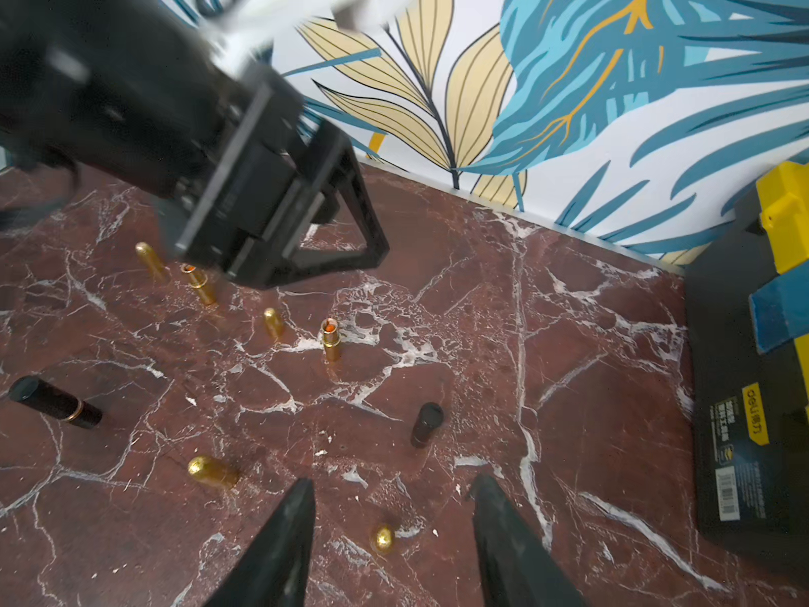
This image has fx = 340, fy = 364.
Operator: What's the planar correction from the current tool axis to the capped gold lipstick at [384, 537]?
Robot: Left: 7 mm; down: 159 mm
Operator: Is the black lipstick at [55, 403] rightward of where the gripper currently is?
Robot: No
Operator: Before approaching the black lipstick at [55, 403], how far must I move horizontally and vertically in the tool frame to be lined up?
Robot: Left: 284 mm; down: 113 mm
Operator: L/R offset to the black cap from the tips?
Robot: Right: 27 mm
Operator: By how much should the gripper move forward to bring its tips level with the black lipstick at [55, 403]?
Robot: 154 mm
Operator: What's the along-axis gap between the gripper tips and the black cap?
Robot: 144 mm
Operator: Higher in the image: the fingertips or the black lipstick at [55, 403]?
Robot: The black lipstick at [55, 403]
